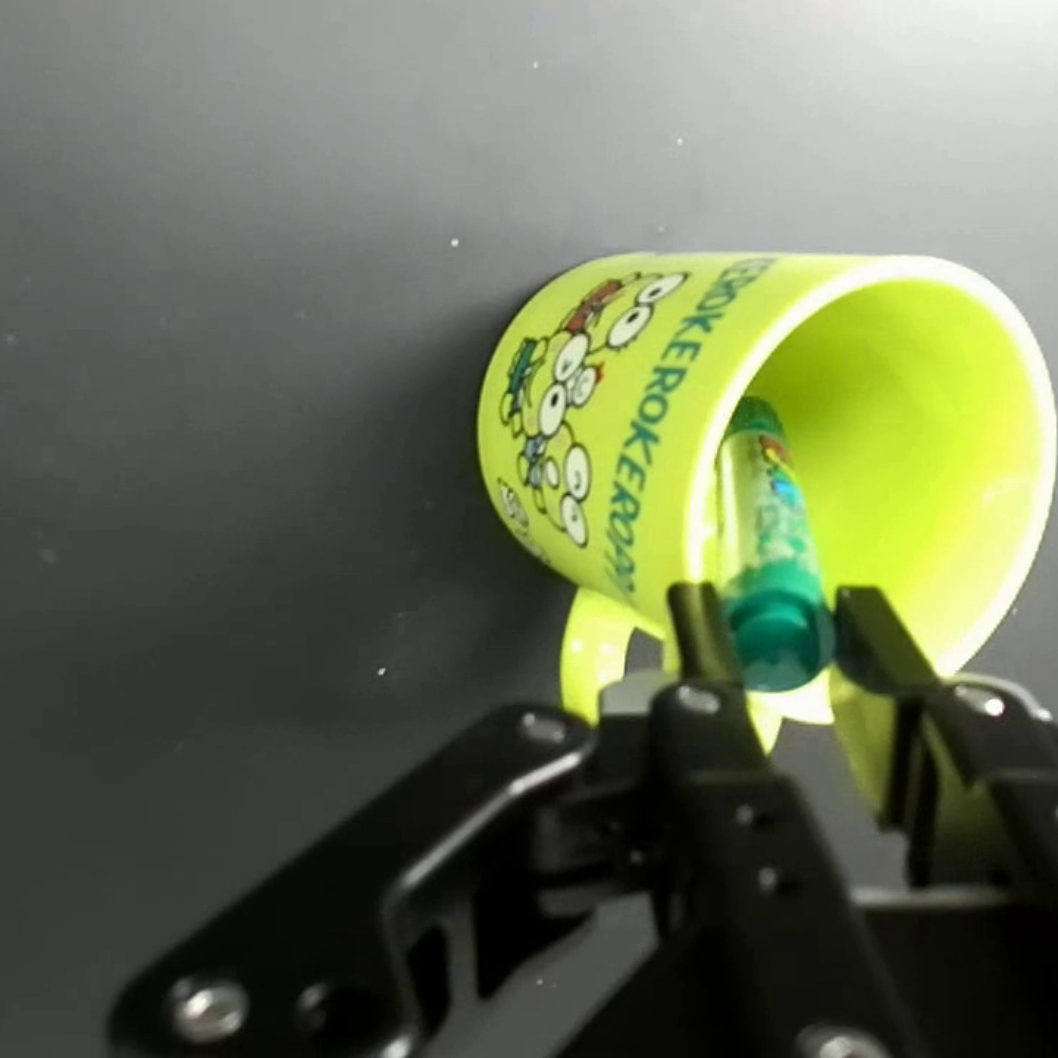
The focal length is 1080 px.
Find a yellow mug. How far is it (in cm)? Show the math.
Location: (880, 343)
Endpoints: (492, 502), (1055, 428)
Size in pixels = √((1055 - 492)² + (502 - 428)²) = 568 px
Actual size ≈ 11.3 cm
Depth = focal length × actual size / size in pixels = 1080 × 11.3 / 568 = 21.5 cm
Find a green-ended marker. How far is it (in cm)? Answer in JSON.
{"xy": [776, 612], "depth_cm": 15.8}
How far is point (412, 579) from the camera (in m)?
0.251
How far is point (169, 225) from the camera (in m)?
0.210
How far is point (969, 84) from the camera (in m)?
0.291
